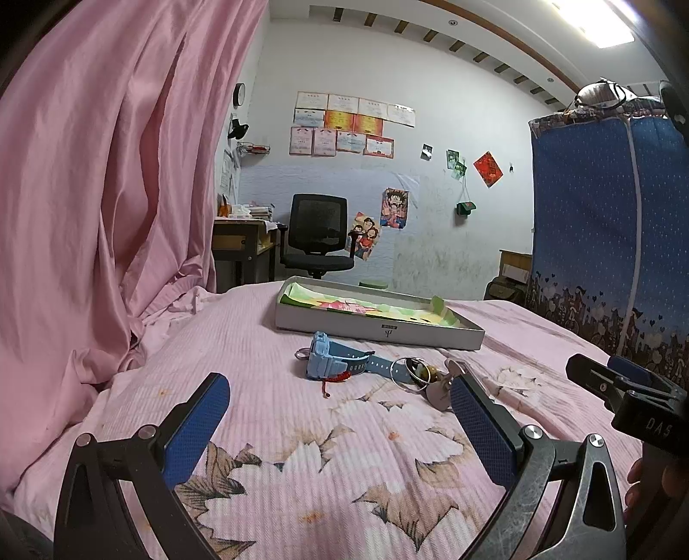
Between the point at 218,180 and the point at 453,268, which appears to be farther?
the point at 453,268

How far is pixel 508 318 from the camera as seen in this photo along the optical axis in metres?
0.58

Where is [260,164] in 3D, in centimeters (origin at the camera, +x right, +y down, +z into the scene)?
(-67.5, -114.8, 195.7)

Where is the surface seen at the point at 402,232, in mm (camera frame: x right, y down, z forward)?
(559, -610, 2296)

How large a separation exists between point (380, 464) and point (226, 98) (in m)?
1.48

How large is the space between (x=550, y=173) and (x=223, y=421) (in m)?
1.75

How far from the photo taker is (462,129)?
210.9 centimetres

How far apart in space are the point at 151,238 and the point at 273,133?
194.2 cm

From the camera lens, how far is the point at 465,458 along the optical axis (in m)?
0.14

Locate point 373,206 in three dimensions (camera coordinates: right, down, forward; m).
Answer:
(0.285, -0.814, 2.203)

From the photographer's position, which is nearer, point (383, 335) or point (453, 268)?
point (383, 335)

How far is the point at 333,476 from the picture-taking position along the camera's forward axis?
0.417ft

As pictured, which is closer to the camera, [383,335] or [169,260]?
[383,335]

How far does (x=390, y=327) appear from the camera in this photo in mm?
367

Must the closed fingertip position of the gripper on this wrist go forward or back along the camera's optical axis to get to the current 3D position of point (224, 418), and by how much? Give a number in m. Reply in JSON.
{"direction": "forward", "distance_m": 0.029}

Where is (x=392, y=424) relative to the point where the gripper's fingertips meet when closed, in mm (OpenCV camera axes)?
(38, 56, 47)

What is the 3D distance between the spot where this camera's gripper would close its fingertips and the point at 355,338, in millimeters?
241

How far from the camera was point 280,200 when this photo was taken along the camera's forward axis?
2.07 meters

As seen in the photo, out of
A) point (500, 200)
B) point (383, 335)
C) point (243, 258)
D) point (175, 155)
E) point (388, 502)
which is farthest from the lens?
point (500, 200)

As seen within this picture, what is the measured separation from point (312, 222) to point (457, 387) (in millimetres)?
1989

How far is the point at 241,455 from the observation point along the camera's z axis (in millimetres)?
132

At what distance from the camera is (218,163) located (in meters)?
1.38

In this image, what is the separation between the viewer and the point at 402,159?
2.12 metres

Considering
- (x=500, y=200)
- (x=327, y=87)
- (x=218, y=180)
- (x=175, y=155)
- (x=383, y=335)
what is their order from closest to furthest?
(x=383, y=335)
(x=175, y=155)
(x=218, y=180)
(x=327, y=87)
(x=500, y=200)

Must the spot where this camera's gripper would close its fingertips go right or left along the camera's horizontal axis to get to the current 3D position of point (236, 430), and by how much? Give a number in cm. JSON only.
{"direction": "left", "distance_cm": 6.9}

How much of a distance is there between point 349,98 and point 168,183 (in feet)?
6.66

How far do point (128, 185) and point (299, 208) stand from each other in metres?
1.67
